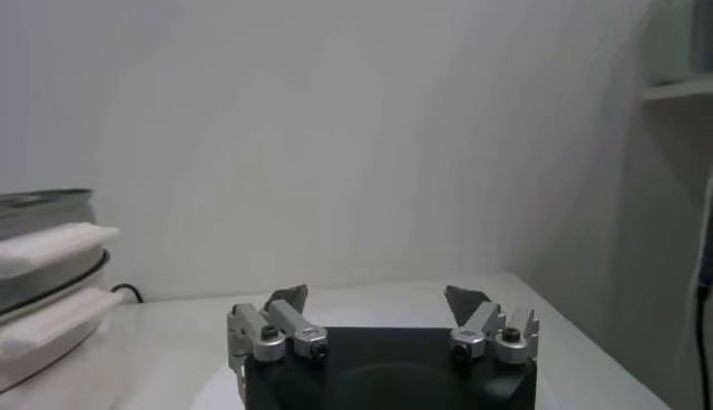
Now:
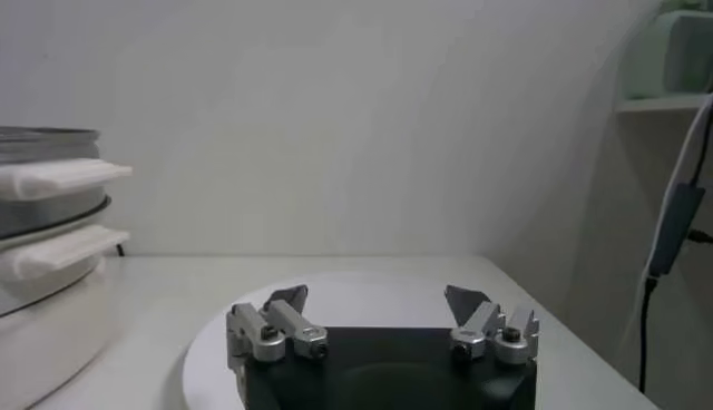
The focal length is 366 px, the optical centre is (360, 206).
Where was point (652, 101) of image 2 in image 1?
[679, 87]
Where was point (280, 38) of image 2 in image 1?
[271, 71]
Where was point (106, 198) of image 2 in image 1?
[105, 255]
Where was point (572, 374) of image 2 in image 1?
out of view
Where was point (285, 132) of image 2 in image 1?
[287, 163]
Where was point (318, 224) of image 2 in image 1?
[329, 253]
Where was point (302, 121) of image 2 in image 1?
[302, 151]
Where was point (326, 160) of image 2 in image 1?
[331, 188]
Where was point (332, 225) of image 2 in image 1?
[344, 253]
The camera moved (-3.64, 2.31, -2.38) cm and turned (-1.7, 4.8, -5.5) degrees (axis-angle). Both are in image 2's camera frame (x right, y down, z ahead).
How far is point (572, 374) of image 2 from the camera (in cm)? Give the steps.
Match in image 1: out of view, so can't triangulate
Estimated depth ≈ 35.8 cm
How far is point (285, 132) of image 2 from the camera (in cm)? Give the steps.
Match in image 1: (287, 163)
Lens distortion: small
Corrected for the turn = (287, 163) rotated by (1.7, -4.8, 5.5) degrees = (259, 143)
Disparity in x = 259 - 285 = -26 px
Pixels from centre = 259 - 360 = -101 px
Depth = (focal length * move right - pixels from centre * move ahead) / disparity = (366 * (-3.64) - (-101) * (-2.38)) / (-26) = (-1332.24 - 240.38) / (-26) = -1572.62 / (-26) = 60.5 cm
